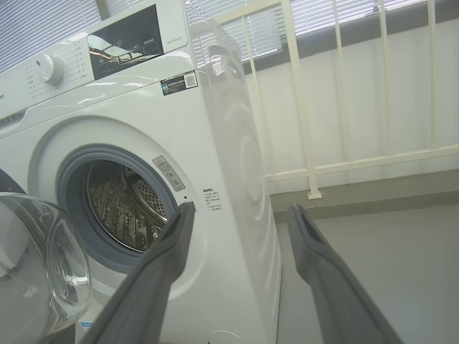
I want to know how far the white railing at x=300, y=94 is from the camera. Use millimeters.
1167
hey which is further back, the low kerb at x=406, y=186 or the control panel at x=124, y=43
low kerb
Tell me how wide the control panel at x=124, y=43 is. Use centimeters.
7.9
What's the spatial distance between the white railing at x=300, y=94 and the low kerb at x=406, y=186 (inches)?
28.2
